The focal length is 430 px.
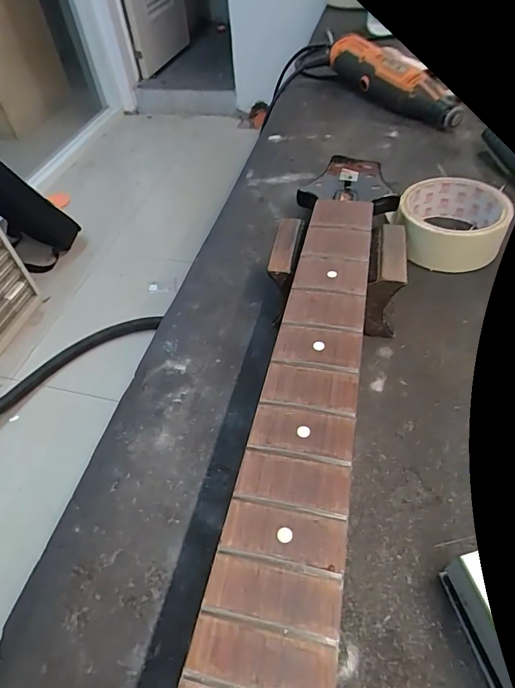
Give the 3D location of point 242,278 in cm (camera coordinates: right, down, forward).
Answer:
(-1.3, -5.9, 39.0)

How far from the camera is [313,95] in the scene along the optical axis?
65.6 cm

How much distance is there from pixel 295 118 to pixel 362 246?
43.3 centimetres

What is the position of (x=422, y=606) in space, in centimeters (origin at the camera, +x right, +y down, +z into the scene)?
(8.3, 13.2, 21.8)

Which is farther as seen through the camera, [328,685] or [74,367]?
[74,367]

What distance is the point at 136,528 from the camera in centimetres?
25.3

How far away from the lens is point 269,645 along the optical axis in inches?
6.02

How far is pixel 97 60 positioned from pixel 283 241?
2454mm

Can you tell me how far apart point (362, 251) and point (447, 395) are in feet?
0.375

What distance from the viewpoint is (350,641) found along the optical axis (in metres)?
0.210

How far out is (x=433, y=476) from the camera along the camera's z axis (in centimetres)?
26.2

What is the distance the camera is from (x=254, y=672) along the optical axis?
148 millimetres

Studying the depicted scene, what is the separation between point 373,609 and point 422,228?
0.286m

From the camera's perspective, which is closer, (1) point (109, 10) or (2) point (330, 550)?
(2) point (330, 550)

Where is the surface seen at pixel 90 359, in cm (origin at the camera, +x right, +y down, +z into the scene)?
(-50.1, 4.7, 130.1)

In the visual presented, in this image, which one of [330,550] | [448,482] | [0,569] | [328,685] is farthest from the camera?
[0,569]

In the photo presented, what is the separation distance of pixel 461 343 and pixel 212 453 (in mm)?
201

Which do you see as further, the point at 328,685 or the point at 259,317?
the point at 259,317

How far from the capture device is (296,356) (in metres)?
0.237

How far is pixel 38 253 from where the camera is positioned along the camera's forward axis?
1658 mm

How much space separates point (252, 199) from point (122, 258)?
1.275 metres

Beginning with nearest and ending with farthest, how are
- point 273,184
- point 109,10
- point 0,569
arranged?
point 273,184, point 0,569, point 109,10

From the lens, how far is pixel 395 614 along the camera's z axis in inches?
8.52
